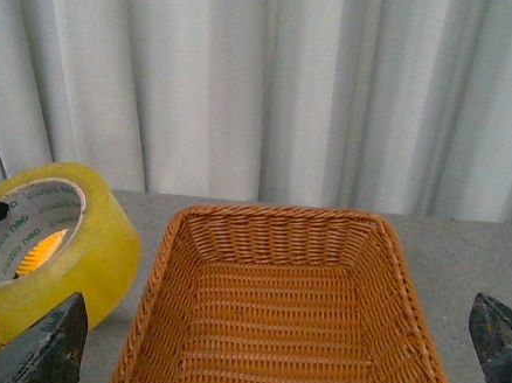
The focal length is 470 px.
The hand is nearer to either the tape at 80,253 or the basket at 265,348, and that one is the tape.
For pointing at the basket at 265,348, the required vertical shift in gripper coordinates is down.
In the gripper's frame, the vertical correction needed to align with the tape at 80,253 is 0.092 m down.
